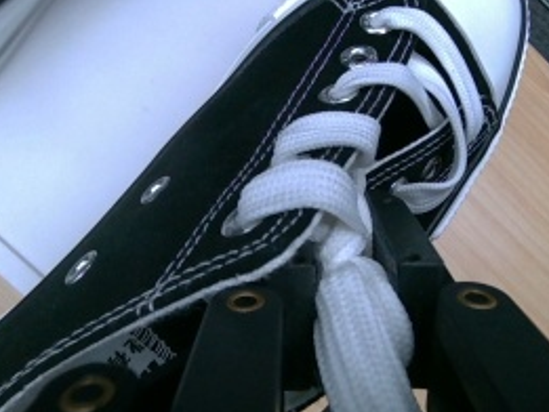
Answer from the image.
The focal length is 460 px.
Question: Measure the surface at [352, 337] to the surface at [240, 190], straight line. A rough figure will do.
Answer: about 4 centimeters

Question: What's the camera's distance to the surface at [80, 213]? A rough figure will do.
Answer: about 18 centimeters

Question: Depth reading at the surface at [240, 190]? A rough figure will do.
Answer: about 9 centimeters

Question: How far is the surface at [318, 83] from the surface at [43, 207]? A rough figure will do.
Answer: about 13 centimeters

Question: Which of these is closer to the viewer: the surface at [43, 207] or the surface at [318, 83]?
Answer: the surface at [318, 83]

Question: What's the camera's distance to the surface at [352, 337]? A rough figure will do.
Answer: about 7 centimeters

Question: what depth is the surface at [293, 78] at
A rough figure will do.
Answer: about 11 centimeters

